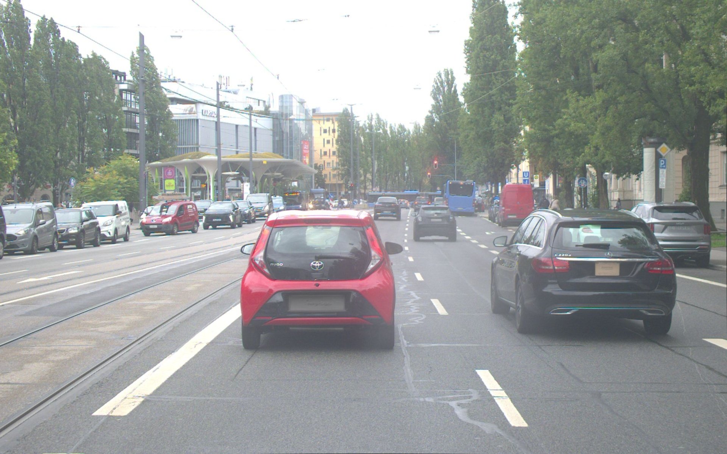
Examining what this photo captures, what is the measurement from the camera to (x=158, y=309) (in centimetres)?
1872

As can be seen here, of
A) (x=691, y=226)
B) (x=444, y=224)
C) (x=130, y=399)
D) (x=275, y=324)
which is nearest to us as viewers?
(x=130, y=399)

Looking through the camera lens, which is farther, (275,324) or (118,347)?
(118,347)

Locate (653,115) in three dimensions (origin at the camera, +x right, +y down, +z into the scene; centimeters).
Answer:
(1204, -436, 5338)

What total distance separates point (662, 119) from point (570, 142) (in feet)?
84.0

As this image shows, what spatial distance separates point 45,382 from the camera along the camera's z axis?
11.1 metres

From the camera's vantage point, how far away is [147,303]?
19759mm

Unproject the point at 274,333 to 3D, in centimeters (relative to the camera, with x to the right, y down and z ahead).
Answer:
(-88, 111, 1306)

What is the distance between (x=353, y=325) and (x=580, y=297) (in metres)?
2.65

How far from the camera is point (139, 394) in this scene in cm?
1045

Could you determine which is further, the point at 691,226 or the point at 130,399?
the point at 691,226

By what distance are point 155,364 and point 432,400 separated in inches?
128

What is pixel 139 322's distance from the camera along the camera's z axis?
1674 cm

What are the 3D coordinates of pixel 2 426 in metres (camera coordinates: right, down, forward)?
(-2.44, 1.38, 8.83)

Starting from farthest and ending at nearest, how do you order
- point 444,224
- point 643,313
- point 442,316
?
1. point 444,224
2. point 442,316
3. point 643,313

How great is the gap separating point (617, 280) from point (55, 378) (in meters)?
6.03

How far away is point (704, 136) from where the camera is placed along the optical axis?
176 ft

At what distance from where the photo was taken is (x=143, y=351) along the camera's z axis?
44.1 ft

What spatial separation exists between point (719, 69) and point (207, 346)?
1124 inches

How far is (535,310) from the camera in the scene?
1443 cm

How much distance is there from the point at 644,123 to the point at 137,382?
44.9m

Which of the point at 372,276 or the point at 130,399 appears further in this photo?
the point at 372,276

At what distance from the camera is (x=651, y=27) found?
5314cm
